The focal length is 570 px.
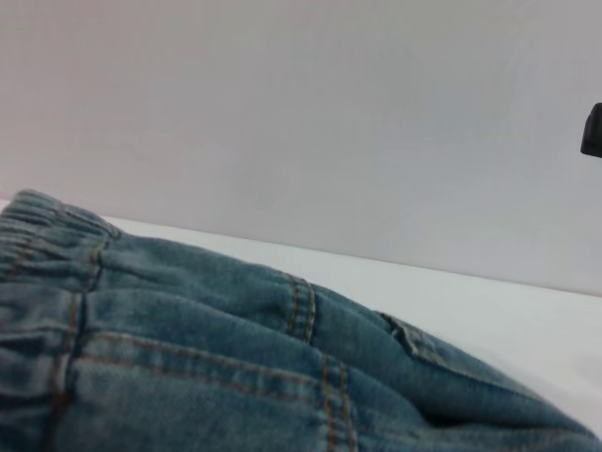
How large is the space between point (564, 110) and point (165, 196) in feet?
0.990

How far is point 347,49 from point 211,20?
0.283 ft

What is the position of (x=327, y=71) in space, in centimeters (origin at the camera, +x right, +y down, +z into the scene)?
(2.1, -10.0, 36.1)

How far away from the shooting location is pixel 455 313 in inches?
17.10

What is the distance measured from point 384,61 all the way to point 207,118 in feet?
0.390

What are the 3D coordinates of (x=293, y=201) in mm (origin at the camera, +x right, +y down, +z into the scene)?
(-1, -20, 410)

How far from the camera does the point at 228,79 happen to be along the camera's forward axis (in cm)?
34.5

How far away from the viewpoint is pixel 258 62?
1.134 feet

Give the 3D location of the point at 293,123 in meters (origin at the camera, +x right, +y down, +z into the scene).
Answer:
(-0.001, -0.069, 0.376)

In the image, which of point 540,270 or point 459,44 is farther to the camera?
point 540,270

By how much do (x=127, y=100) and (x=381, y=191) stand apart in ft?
0.641

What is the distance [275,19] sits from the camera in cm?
33.4

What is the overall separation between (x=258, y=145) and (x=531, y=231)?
26.8 centimetres

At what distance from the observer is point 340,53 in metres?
0.357

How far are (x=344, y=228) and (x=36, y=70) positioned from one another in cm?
23.4

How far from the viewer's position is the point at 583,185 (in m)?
0.485

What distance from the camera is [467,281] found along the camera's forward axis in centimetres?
50.1

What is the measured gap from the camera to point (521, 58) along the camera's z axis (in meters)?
0.400

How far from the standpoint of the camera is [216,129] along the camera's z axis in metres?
0.360

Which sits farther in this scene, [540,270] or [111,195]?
[540,270]
